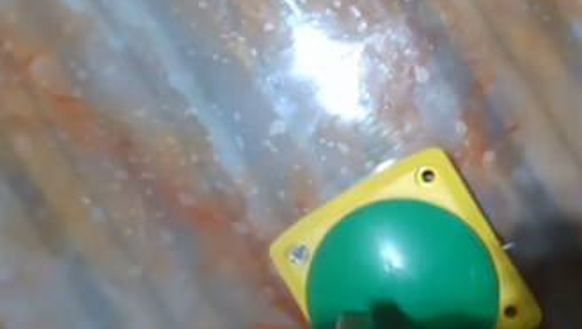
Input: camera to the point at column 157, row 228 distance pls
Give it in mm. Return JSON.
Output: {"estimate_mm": 351}
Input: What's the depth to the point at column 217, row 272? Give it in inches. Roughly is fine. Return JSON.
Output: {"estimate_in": 14}
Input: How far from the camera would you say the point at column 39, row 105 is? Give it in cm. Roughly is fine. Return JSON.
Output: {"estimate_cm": 36}
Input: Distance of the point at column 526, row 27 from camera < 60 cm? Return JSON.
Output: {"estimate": true}
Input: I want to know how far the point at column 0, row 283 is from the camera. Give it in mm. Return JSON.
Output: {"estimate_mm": 361}
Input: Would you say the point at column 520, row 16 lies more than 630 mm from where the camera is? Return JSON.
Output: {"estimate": false}
